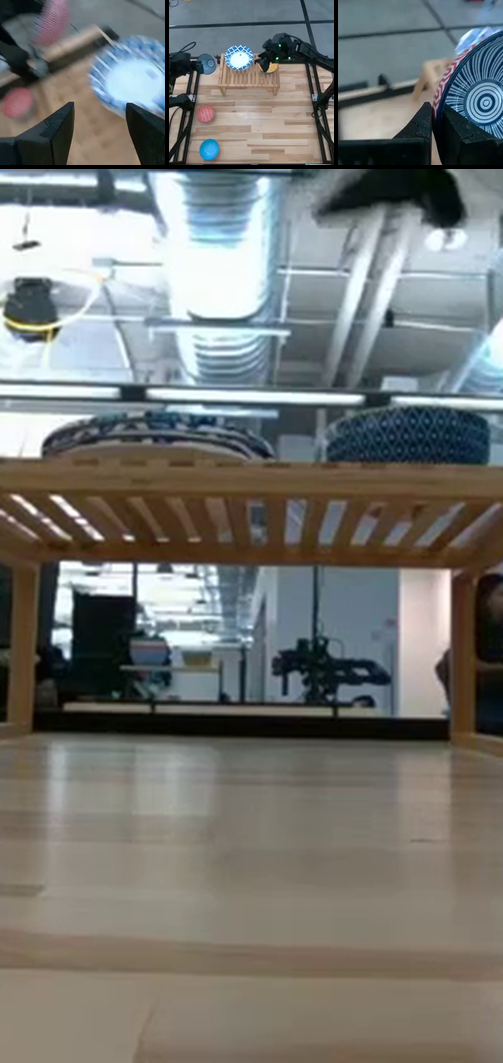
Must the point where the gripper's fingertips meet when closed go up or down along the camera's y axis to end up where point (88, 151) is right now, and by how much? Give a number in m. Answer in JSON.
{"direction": "down", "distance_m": 0.193}

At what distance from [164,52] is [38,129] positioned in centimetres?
30.3

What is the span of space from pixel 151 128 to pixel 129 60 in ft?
0.97

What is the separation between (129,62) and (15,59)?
410 millimetres

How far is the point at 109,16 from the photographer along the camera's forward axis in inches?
81.66

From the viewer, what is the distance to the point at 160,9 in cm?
193.4

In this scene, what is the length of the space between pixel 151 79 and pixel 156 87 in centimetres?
2.4

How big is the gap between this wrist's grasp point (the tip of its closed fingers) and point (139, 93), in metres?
0.21

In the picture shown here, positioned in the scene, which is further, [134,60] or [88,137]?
[88,137]

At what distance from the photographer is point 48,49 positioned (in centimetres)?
77.4

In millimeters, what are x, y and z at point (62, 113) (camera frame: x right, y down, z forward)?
(-11, 18, 85)

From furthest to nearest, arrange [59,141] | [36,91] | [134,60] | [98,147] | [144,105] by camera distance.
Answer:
[36,91] → [98,147] → [134,60] → [144,105] → [59,141]

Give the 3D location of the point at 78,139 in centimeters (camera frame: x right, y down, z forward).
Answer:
(-1.4, 18.6, 48.5)

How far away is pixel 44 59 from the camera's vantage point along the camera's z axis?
2.343ft

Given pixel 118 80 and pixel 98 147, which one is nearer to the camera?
pixel 118 80

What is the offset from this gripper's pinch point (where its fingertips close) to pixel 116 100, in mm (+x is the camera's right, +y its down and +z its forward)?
(52, 16, 180)

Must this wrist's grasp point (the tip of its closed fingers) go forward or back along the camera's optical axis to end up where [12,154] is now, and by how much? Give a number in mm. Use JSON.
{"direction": "back", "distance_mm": 73}

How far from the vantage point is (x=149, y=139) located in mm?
71

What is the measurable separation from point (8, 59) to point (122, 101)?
1.439ft

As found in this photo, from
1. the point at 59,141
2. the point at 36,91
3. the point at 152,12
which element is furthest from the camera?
the point at 152,12

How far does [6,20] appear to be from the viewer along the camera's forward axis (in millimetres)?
330

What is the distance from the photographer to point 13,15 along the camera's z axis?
0.34 m

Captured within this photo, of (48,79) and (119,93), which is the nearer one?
(119,93)

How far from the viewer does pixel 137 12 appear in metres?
2.01

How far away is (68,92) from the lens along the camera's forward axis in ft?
1.98

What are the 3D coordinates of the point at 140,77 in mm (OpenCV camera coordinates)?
(126, -11, 317)

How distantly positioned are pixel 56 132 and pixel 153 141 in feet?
0.15
